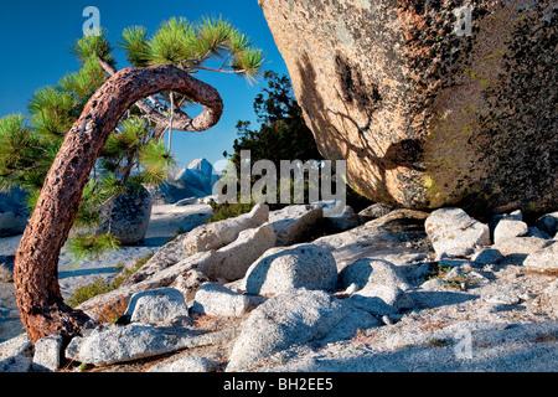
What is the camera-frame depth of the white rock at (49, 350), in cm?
377.7
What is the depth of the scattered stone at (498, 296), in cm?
375.2
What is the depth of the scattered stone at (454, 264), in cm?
492.4
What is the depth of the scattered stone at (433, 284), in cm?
422.5
